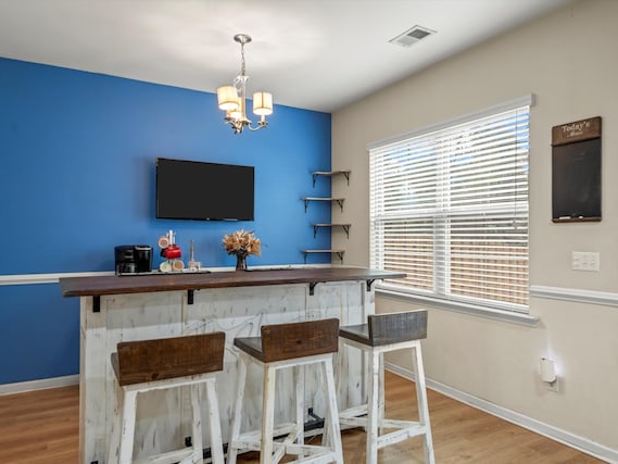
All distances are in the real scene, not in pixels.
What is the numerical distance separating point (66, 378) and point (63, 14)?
2975 millimetres

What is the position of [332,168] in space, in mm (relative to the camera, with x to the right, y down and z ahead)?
(291, -766, 5270)

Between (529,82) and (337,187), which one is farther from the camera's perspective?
(337,187)

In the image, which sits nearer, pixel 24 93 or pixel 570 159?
pixel 570 159

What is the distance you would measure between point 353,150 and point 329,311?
2.55m

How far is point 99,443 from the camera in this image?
85.4 inches

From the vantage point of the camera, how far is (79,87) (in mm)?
3971

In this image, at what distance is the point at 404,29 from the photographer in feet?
10.3

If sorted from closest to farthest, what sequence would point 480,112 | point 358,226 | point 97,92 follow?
1. point 480,112
2. point 97,92
3. point 358,226

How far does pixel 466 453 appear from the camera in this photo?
2.61m

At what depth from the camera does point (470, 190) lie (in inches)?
136

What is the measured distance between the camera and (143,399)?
7.50 feet

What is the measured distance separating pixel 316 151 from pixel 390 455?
3476mm

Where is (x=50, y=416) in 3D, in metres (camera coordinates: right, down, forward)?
(-1.90, 1.35, 3.20)

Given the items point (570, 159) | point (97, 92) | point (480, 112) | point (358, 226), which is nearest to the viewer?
point (570, 159)

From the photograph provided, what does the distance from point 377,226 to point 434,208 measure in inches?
33.5

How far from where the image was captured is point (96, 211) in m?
4.01

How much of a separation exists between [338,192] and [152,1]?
9.52ft

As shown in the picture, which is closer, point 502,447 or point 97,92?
point 502,447

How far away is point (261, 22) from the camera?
10.0 ft

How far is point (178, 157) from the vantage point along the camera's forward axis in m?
4.36

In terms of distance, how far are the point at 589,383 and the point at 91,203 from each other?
4.12m

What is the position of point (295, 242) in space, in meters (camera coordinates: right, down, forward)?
(-0.15, 0.13, 5.03)
